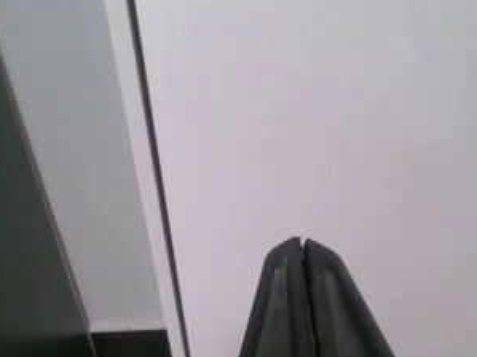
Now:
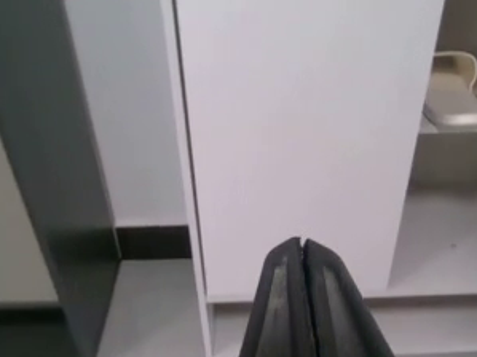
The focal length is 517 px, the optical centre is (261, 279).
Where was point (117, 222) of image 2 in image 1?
[91, 326]
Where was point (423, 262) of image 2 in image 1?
out of view
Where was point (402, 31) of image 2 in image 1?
out of view
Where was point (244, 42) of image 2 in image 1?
[271, 186]
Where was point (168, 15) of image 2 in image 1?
[142, 147]
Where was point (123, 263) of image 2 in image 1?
out of view
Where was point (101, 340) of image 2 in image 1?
out of view
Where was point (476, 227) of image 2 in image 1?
out of view
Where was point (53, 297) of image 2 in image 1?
out of view
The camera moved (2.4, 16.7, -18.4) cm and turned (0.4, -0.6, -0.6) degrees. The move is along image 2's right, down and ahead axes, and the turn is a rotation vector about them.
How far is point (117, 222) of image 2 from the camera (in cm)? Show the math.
Same point in image 1: (91, 326)
Lens distortion: small
Corrected for the turn = (91, 326) rotated by (-0.4, 0.6, 0.6) degrees = (96, 328)
Shift in y = 328 − 222 = 106 px
Pixels from centre = 328 − 279 = 49 px
Depth = (focal length × move down − pixels from centre × move ahead) / shift = (517 × 16.7 − 49 × (-18.4)) / 106 = (8633.9 − (-901.6)) / 106 = 9535.5 / 106 = 90.0 cm
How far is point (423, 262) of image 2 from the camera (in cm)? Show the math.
Same point in image 1: out of view, so can't triangulate
Depth ≈ 72.1 cm
